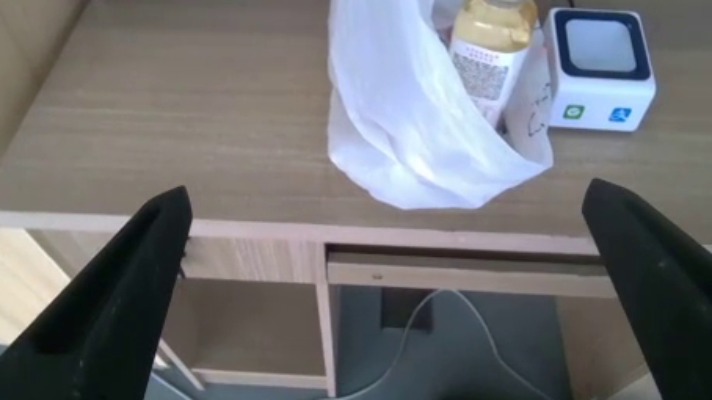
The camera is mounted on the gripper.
Pulling the white barcode scanner toward the side edge of the photo it's farthest from: right or left? Left
Which border of the frame, right or left, lies nearest the white barcode scanner? Right
